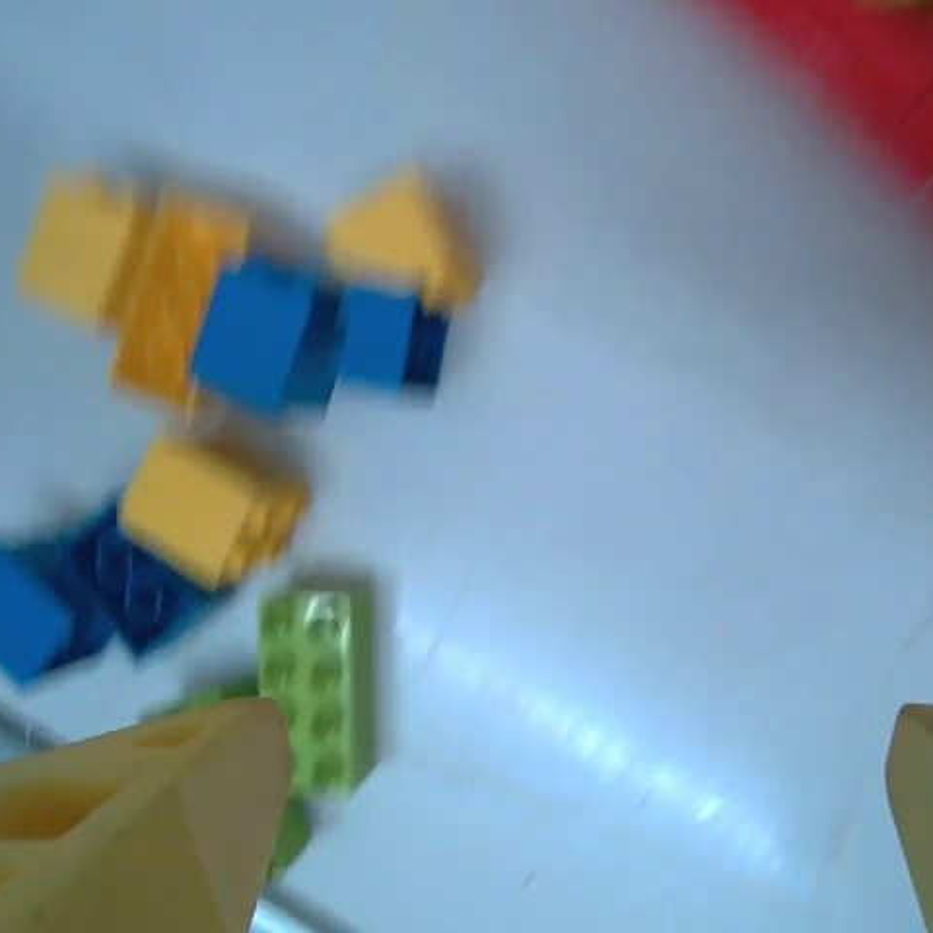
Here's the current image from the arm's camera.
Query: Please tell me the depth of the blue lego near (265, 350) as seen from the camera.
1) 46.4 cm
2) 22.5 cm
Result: 2) 22.5 cm
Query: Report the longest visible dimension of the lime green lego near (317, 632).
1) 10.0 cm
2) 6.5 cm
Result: 2) 6.5 cm
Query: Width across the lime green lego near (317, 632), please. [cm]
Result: 3.5 cm.
